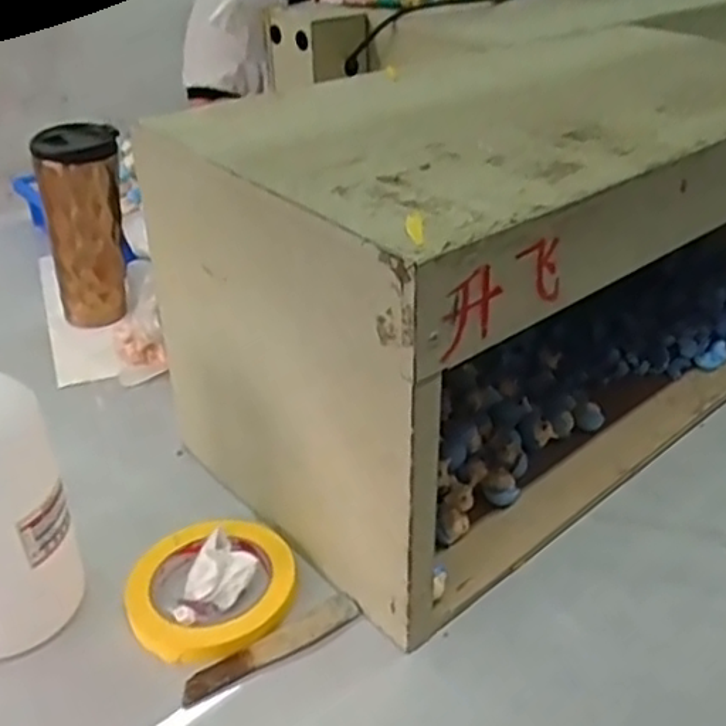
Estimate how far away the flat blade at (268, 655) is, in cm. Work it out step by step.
Edges: (182, 699), (353, 603)
Physical size ≈ 12.6 cm
Apparent size = √((353 − 182)² + (699 − 603)²) = 196 px
Focal length ≈ 820 px
Depth = focal length × physical size / apparent size = 820 × 12.6 / 196 = 52.7 cm
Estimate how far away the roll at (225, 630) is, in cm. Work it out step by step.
Edges: (124, 591), (295, 591)
Physical size ≈ 11.7 cm
Apparent size = 295 − 124 = 171 px
Depth = focal length × physical size / apparent size = 820 × 11.7 / 171 = 56.1 cm
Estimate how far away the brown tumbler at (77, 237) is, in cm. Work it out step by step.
Edges: (73, 123), (84, 329)
Physical size ≈ 20.6 cm
Apparent size = √((84 − 73)² + (329 − 123)²) = 206 px
Depth = focal length × physical size / apparent size = 820 × 20.6 / 206 = 82.0 cm
